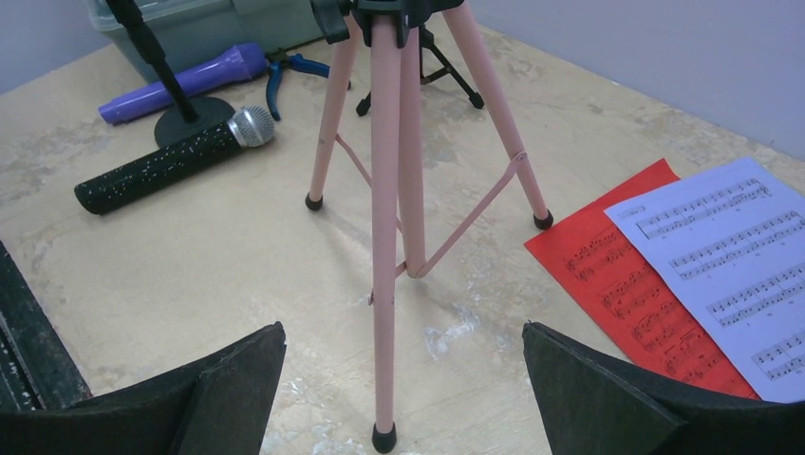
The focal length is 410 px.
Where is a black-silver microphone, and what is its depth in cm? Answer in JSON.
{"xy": [179, 160], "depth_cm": 48.7}
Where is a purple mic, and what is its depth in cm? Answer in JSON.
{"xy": [241, 63], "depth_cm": 58.2}
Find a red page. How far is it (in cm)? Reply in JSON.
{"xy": [582, 250], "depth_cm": 42.8}
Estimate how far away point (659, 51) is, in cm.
52.0
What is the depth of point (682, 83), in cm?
52.4
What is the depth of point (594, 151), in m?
0.507
